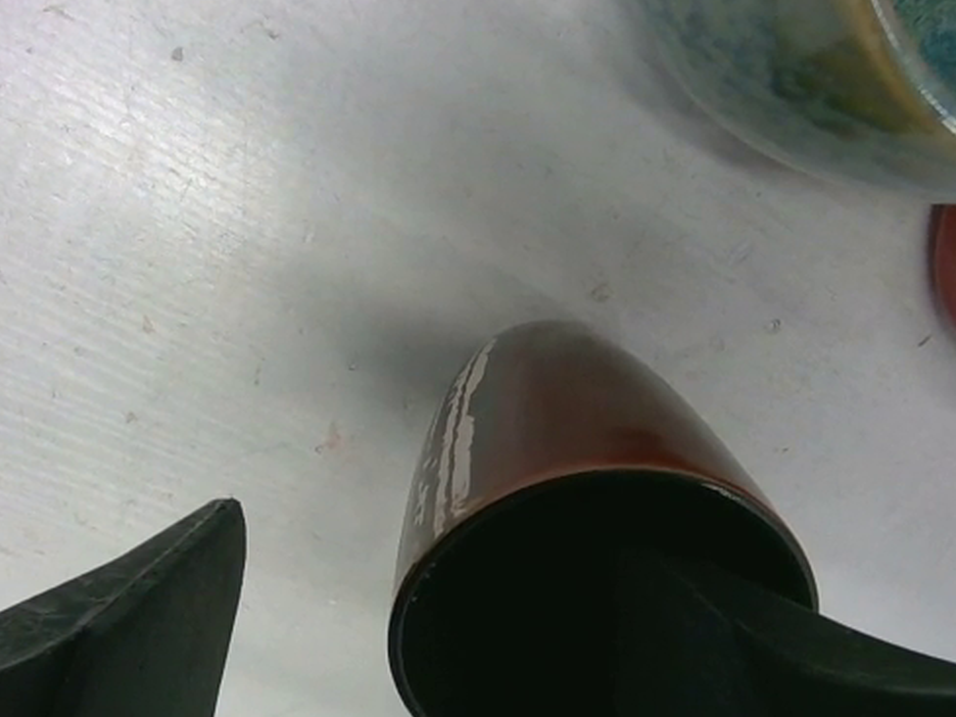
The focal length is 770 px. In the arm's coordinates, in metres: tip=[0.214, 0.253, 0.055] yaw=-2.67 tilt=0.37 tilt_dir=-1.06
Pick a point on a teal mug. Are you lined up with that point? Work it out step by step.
Teal mug: pixel (847, 51)
Going straight down, the gripper lands at: (415, 517)
Offset right in the picture ≈ 0.048 m
Offset up in the picture ≈ 0.083 m
Picture right, in the arm's axes = (cos(yaw), sin(yaw)) = (cos(-2.67), sin(-2.67)) = (-0.891, -0.454)
Picture up, in the arm's axes = (-sin(yaw), cos(yaw)) = (0.454, -0.891)
Move = offset right * picture right + offset up * picture up = 0.048 * (-0.891, -0.454) + 0.083 * (0.454, -0.891) = (-0.005, -0.096) m
New position = tip + move = (0.214, 0.253) + (-0.005, -0.096) = (0.209, 0.157) m
Distance to move = sqrt((-0.005)^2 + (-0.096)^2) = 0.096 m
Lined up (within 0.02 m)? 0.096 >= 0.02, so no
